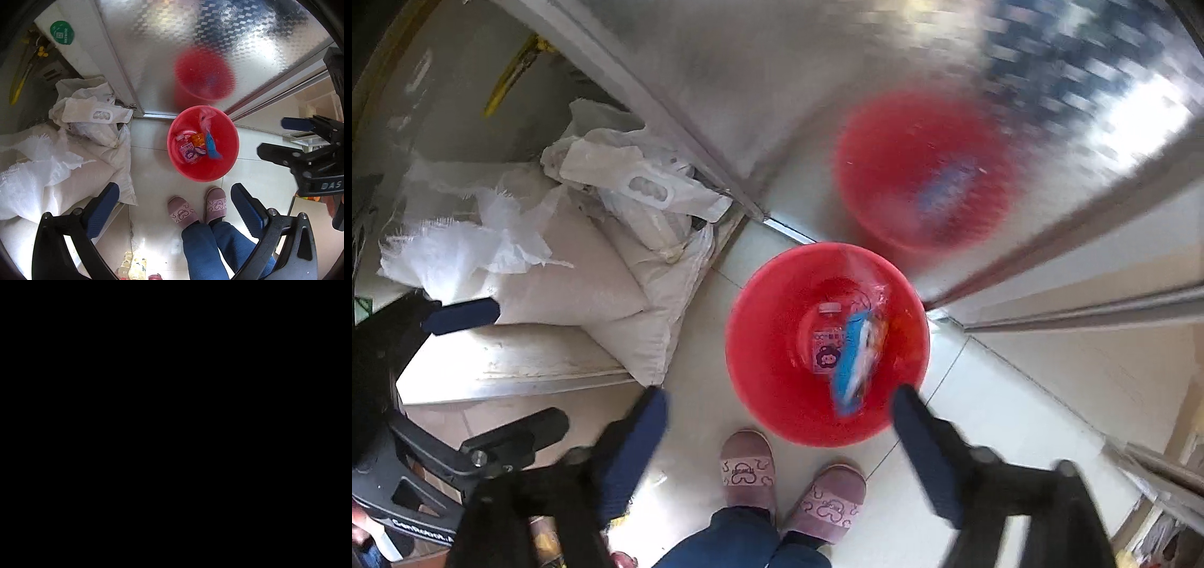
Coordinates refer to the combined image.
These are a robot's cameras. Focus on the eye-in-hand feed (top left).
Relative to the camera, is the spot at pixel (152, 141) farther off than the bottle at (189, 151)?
yes
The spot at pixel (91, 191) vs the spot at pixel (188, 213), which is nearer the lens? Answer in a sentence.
Comparing the spot at pixel (91, 191) and the spot at pixel (188, 213), the smaller distance from the camera belongs to the spot at pixel (91, 191).
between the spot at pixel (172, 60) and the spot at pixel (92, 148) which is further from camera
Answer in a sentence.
In this photo, of the spot at pixel (172, 60) and the spot at pixel (92, 148), the more distant one is the spot at pixel (92, 148).
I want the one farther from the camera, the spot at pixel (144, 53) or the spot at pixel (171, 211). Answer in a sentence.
In this photo, of the spot at pixel (144, 53) and the spot at pixel (171, 211), the more distant one is the spot at pixel (171, 211).
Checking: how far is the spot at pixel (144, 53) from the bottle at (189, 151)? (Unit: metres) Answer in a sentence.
The Euclidean distance from the spot at pixel (144, 53) to the bottle at (189, 151) measures 0.34 m.
